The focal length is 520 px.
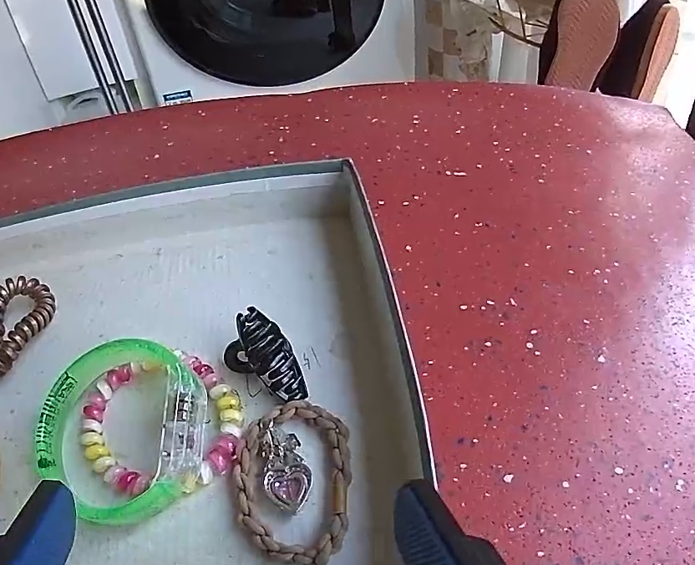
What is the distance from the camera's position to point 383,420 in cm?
19.3

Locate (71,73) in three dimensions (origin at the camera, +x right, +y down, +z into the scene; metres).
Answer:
(-0.605, -0.515, 1.006)

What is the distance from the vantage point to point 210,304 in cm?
23.7

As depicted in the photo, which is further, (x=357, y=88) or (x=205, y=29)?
(x=205, y=29)

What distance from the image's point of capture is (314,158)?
0.325 m

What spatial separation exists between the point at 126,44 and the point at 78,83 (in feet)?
0.537

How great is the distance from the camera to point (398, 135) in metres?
0.341

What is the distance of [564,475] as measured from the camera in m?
0.183

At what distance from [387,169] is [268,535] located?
0.226 metres

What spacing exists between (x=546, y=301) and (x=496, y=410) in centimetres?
6.9

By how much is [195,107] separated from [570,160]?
0.284 meters

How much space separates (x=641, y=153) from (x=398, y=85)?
19.8cm

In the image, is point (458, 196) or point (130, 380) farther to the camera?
point (458, 196)

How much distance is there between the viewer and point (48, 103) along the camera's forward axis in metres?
1.058

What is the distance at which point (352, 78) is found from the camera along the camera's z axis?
1127mm

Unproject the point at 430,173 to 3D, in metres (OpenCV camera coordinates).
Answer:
(0.053, -0.067, 0.311)

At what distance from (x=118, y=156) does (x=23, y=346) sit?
17.7cm

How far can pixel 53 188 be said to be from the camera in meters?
0.323

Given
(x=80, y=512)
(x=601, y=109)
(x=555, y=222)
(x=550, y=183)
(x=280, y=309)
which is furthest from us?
(x=601, y=109)

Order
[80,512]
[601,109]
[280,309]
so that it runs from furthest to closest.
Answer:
1. [601,109]
2. [280,309]
3. [80,512]

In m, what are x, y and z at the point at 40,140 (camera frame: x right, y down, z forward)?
(-0.254, -0.132, 0.375)

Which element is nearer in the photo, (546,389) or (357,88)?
(546,389)

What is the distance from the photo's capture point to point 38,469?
0.538ft
